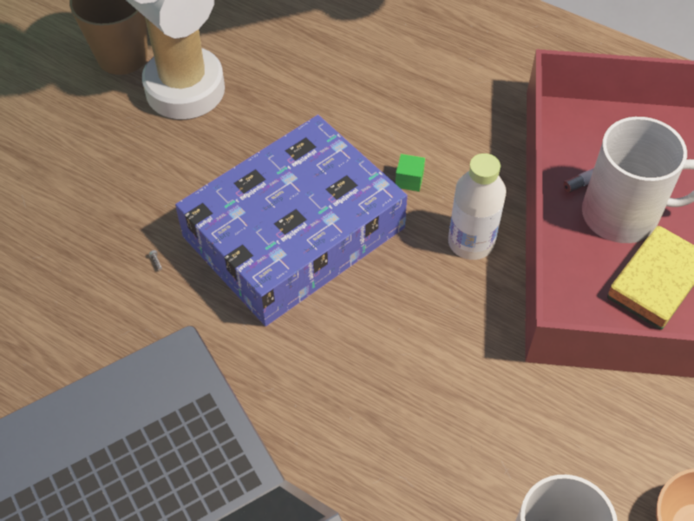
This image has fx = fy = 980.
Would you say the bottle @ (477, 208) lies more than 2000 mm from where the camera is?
No.
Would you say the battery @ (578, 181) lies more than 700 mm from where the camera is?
Yes.
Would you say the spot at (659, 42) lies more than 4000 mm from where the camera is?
No.
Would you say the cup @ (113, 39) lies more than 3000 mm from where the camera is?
No.
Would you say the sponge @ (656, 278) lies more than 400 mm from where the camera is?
Yes.
